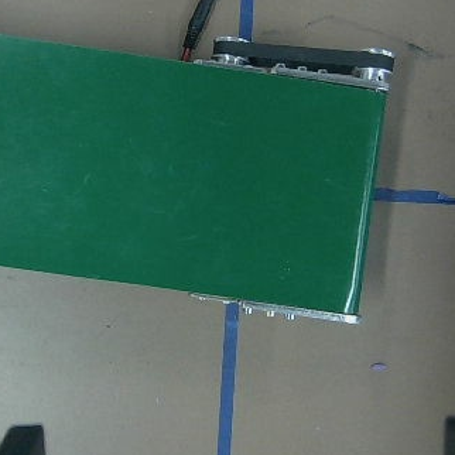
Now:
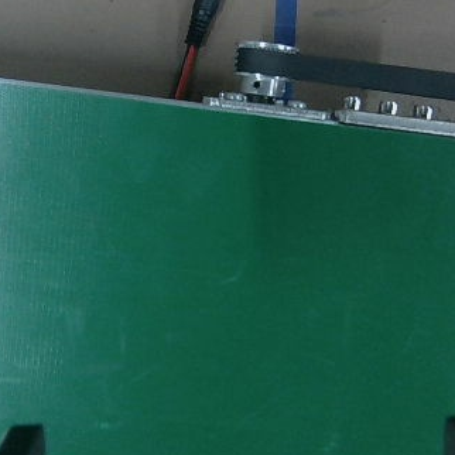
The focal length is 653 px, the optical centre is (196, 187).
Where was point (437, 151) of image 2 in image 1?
[328, 92]
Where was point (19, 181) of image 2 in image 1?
[86, 104]
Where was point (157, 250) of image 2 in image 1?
[166, 147]
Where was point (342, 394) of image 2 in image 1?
[278, 241]
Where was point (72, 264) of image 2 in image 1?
[115, 155]
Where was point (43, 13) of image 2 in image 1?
[96, 28]
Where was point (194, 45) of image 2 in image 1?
[188, 48]
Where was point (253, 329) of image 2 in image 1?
[223, 198]
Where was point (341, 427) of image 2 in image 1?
[277, 263]
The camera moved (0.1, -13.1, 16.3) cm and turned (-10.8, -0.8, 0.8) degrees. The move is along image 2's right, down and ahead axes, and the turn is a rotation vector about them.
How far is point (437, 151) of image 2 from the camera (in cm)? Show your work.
In image 1: (328, 92)
Lens distortion: small
With the camera's turn undone = (328, 92) rotated by (10.8, 0.8, -0.8) degrees = (342, -41)
Disparity in y = -41 - 151 = -192 px
Pixels from centre = -41 - 187 = -228 px
Depth = (focal length * move down - pixels from centre * move ahead) / disparity = (653 * (-13.1) - (-228) * 16.3) / (-192) = (-8554.3 - (-3716.4)) / (-192) = -4837.9 / (-192) = 25.2 cm
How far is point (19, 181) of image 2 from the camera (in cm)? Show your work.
In image 1: (86, 104)
Lens distortion: small
With the camera's turn undone = (86, 104) rotated by (10.8, 0.8, -0.8) degrees = (89, -24)
Disparity in y = -24 - 181 = -205 px
Pixels from centre = -24 - 187 = -211 px
Depth = (focal length * move down - pixels from centre * move ahead) / disparity = (653 * (-13.1) - (-211) * 16.3) / (-205) = (-8554.3 - (-3439.3)) / (-205) = -5115 / (-205) = 25.0 cm
